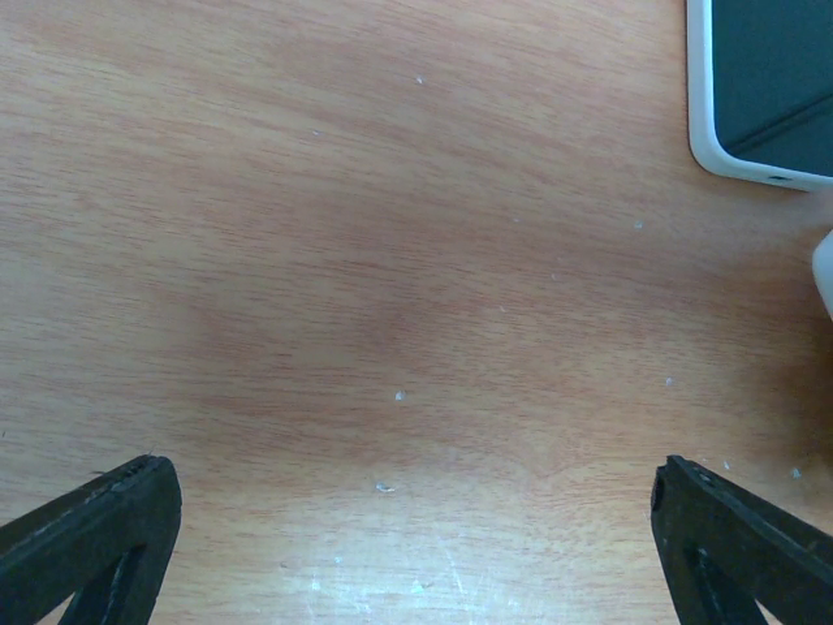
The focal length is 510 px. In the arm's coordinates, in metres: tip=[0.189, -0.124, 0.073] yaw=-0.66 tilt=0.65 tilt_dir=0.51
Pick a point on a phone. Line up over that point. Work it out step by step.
Phone: pixel (759, 52)
Going straight down, the gripper lands at: (353, 445)
Offset right in the image ~ 0.161 m
Offset up in the image ~ 0.156 m
Image right, in the arm's axes = (cos(yaw), sin(yaw)) = (cos(-0.66), sin(-0.66)) = (0.790, -0.613)
Image up, in the arm's axes = (-sin(yaw), cos(yaw)) = (0.613, 0.790)
Move = offset right * image right + offset up * image up = 0.161 * (0.790, -0.613) + 0.156 * (0.613, 0.790) = (0.223, 0.025) m
Target = tip + move = (0.189, -0.124) + (0.223, 0.025) = (0.412, -0.099) m
Distance to move = sqrt(0.223**2 + 0.025**2) = 0.224 m
Lined up to begin with (within 0.02 m)? 0.224 >= 0.02, so no
